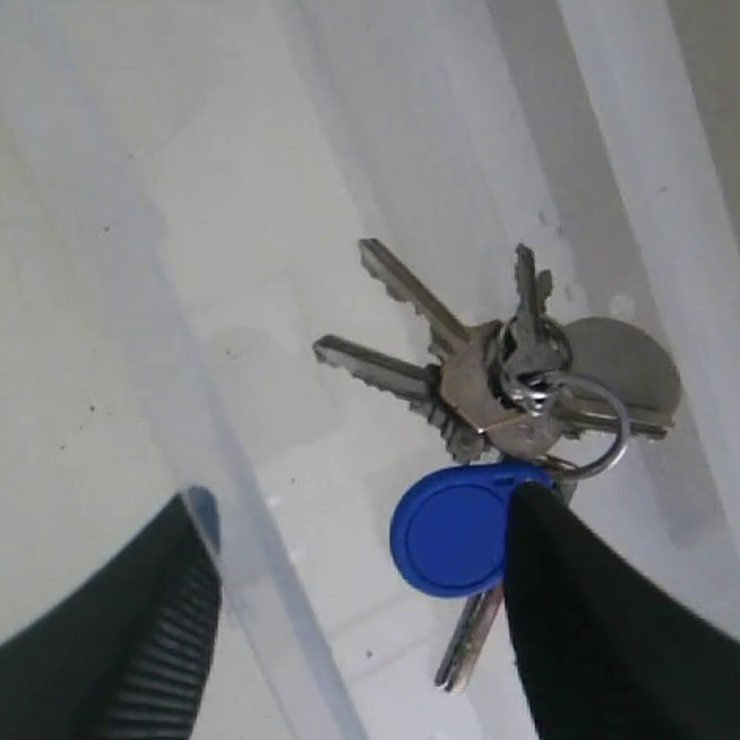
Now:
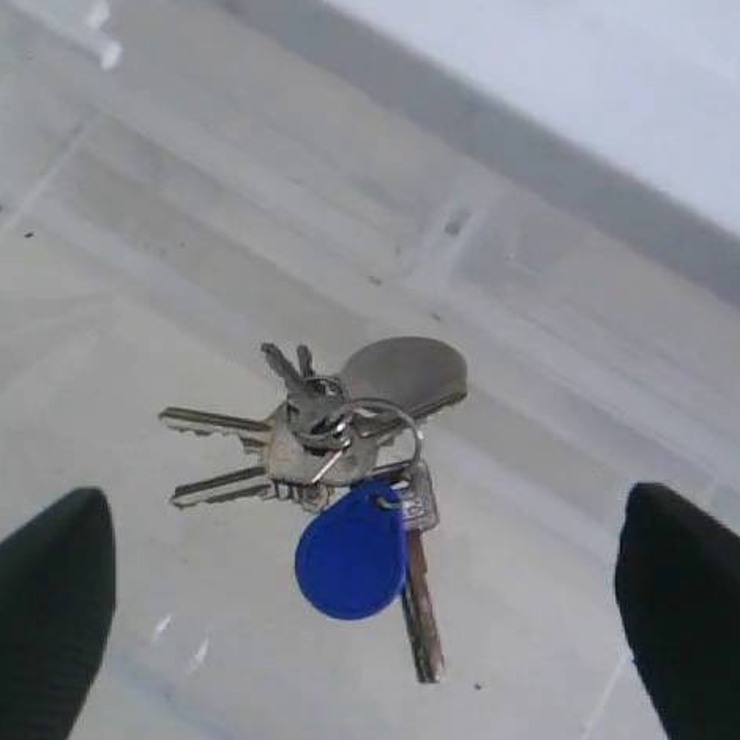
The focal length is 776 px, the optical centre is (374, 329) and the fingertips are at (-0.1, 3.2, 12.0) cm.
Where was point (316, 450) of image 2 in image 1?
[507, 400]
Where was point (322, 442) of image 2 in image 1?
[520, 397]
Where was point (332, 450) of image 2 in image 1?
[521, 410]
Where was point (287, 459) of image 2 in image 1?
[470, 389]
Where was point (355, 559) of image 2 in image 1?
[466, 537]
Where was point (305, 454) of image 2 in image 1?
[489, 395]
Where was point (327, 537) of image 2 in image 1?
[453, 496]
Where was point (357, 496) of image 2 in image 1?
[510, 472]
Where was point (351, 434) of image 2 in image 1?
[548, 406]
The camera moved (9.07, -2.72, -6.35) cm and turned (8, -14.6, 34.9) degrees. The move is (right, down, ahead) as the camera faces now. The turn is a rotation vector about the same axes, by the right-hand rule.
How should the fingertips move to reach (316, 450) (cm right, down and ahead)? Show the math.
Match in image 1: (507, 400)
Lens distortion: small
With the camera's turn undone = (507, 400) rotated by (-8, 14.6, -34.9) degrees = (769, 354)
Disparity in x = 769 - 316 = 453 px
Pixels from centre = 769 - 374 = 395 px
Depth = (focal length × move right - pixels from centre × move ahead) / disparity = (776 × 9.07 - 395 × (-6.35)) / 453 = (7038.32 - (-2508.25)) / 453 = 9546.57 / 453 = 21.1 cm
Right of the camera = (x - centre x) × depth / focal length = (316 - 374) × 21.1 / 776 = -1.6 cm
Down from the camera = (y - centre y) × depth / focal length = (450 - 329) × 21.1 / 776 = 3.3 cm
Offset = (right, down, depth) - fingertips = (-1.6, 3.3, 21.1) - (-0.1, 3.2, 12.0) = (-1.5, 0.1, 9.1) cm
Would the fingertips close on that exact spot? no
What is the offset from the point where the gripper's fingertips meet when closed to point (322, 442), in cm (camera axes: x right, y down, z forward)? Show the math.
Match in image 1: (520, 397)
Lens distortion: small
With the camera's turn undone = (520, 397) rotated by (-8, 14.6, -34.9) degrees = (780, 343)
Disparity in x = 780 - 322 = 458 px
Pixels from centre = 780 - 374 = 406 px
Depth = (focal length × move right - pixels from centre × move ahead) / disparity = (776 × 9.07 - 406 × (-6.35)) / 458 = (7038.32 - (-2578.1)) / 458 = 9616.42 / 458 = 21.0 cm
Right of the camera = (x - centre x) × depth / focal length = (322 - 374) × 21.0 / 776 = -1.4 cm
Down from the camera = (y - centre y) × depth / focal length = (442 - 329) × 21.0 / 776 = 3.1 cm
Offset = (right, down, depth) - fingertips = (-1.4, 3.1, 21.0) - (-0.1, 3.2, 12.0) = (-1.3, -0.1, 9.0) cm
Would the fingertips close on that exact spot? no
